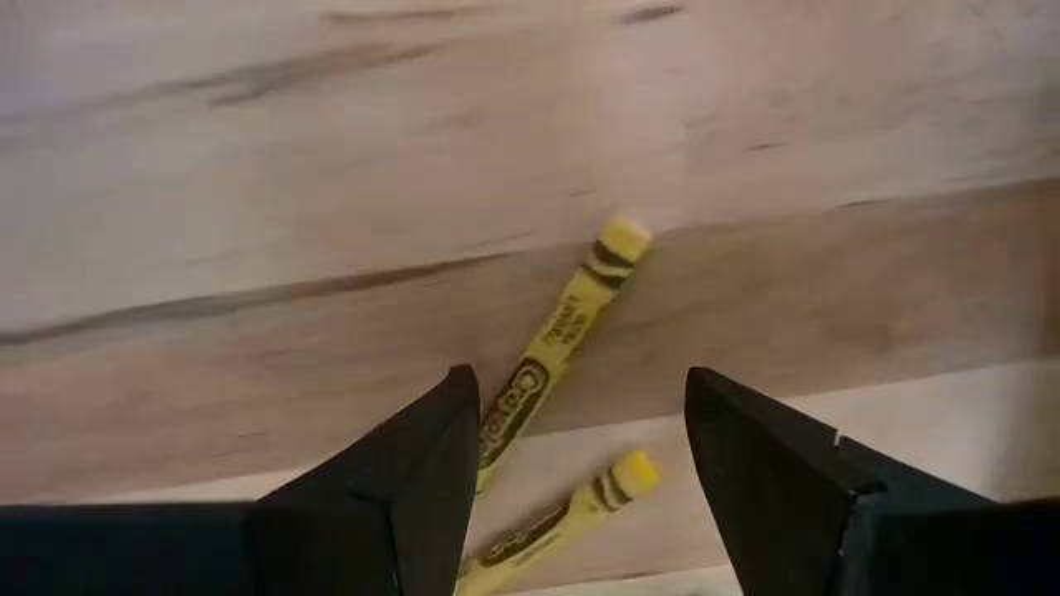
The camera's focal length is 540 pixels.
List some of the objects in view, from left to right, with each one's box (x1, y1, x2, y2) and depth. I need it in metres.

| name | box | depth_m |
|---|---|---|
| yellow crayon | [455, 450, 659, 596] | 0.124 |
| yellow crayon | [477, 219, 649, 493] | 0.100 |

